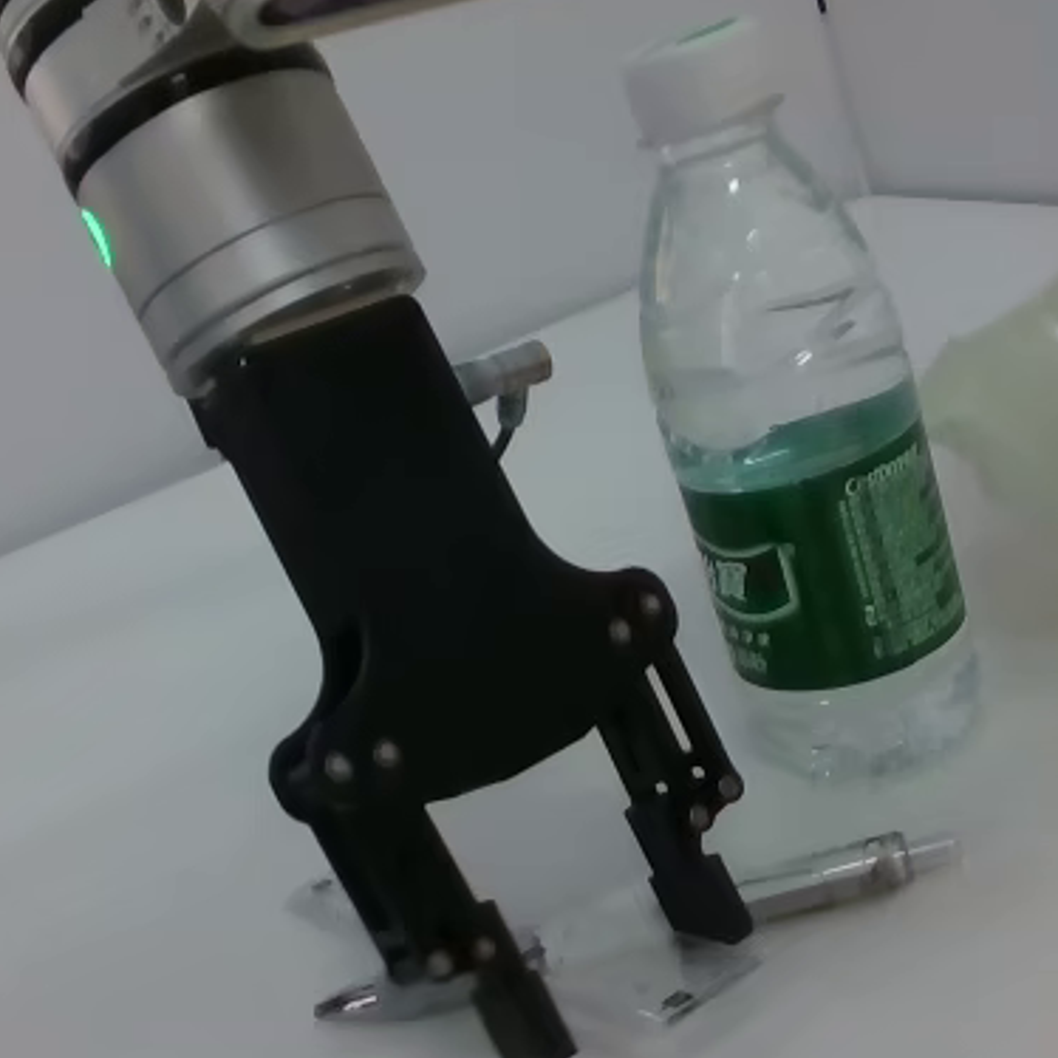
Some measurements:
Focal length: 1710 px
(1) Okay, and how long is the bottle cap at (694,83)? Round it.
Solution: Best guess, 3 cm.
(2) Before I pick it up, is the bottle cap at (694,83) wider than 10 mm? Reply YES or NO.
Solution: YES
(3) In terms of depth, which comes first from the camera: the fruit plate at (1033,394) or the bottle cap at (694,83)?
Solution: The bottle cap, by the look of it.
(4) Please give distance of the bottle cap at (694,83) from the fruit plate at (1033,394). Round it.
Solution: Estimated: 20 cm.
